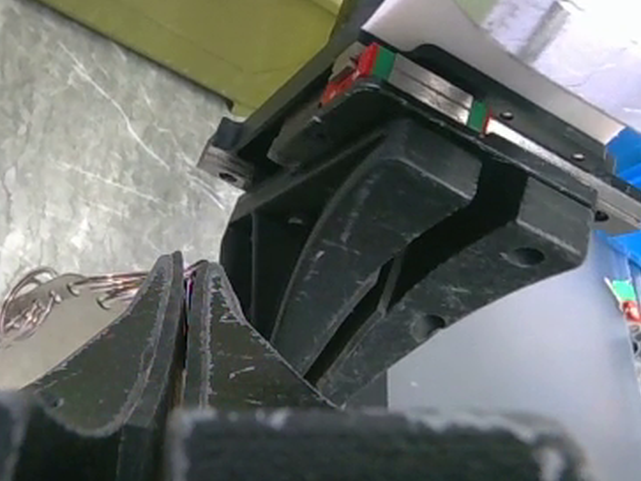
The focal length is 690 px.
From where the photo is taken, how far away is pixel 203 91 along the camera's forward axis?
60.1 centimetres

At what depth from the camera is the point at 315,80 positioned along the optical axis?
0.163 metres

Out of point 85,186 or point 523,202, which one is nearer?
point 523,202

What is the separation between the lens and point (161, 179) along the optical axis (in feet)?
1.746

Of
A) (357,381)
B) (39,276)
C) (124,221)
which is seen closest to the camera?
(357,381)

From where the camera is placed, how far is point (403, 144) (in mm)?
138

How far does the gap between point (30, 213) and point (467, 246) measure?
0.371 metres

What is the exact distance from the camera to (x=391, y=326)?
0.174m

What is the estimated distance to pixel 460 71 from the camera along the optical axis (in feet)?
0.473

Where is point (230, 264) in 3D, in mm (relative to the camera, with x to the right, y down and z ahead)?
(-29, 7, 216)

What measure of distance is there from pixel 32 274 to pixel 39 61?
0.635ft

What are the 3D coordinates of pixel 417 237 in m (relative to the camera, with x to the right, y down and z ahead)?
(0.022, -0.001, 0.169)

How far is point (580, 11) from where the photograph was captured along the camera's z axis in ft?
0.317

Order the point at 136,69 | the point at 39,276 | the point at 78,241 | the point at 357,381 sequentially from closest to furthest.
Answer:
the point at 357,381, the point at 39,276, the point at 78,241, the point at 136,69

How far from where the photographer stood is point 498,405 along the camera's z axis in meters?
0.677

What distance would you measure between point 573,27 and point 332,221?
0.227ft

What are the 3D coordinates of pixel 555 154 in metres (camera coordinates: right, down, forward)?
(0.050, -0.019, 0.156)

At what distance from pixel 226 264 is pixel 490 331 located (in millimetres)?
540

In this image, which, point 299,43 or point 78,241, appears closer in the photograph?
point 78,241

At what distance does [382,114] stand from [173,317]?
0.209 ft

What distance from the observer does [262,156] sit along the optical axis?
0.668ft

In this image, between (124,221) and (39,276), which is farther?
(124,221)

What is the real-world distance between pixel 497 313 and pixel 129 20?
46.1 cm
